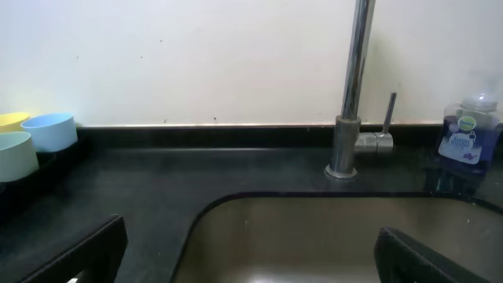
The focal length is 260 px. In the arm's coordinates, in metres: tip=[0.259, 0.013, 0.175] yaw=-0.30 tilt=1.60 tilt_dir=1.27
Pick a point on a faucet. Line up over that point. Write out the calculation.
Faucet: pixel (351, 141)
Going straight down, the gripper lands: below the image
Gap right in the image ≈ 0.136 m
Gap up in the image ≈ 0.270 m
Image right, in the arm's axes = (cos(yaw), sin(yaw)) = (cos(-0.30), sin(-0.30)) = (0.955, -0.296)
Image up, in the arm's axes = (-sin(yaw), cos(yaw)) = (0.296, 0.955)
Move = gap right × image right + gap up × image up = 0.136 × (0.955, -0.296) + 0.270 × (0.296, 0.955) = (0.210, 0.218) m
Goal = tip + move = (0.259, 0.013) + (0.210, 0.218) = (0.469, 0.231) m
Distance to move = √(0.210² + 0.218²) = 0.303 m
Lined up before the move (within 0.02 m)? 0.303 ≥ 0.02, so no
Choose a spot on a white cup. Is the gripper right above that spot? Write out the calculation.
White cup: pixel (18, 156)
Going straight down, the gripper lands: below the image
Gap right in the image ≈ -0.343 m
Gap up in the image ≈ 0.238 m
Image right, in the arm's axes = (cos(yaw), sin(yaw)) = (cos(-0.30), sin(-0.30)) = (0.955, -0.296)
Image up, in the arm's axes = (-sin(yaw), cos(yaw)) = (0.296, 0.955)
Move = gap right × image right + gap up × image up = -0.343 × (0.955, -0.296) + 0.238 × (0.296, 0.955) = (-0.257, 0.329) m
Goal = tip + move = (0.259, 0.013) + (-0.257, 0.329) = (0.002, 0.342) m
Distance to move = √((-0.257)² + 0.329²) = 0.417 m
Lined up (within 0.02 m)? 0.417 ≥ 0.02, so no
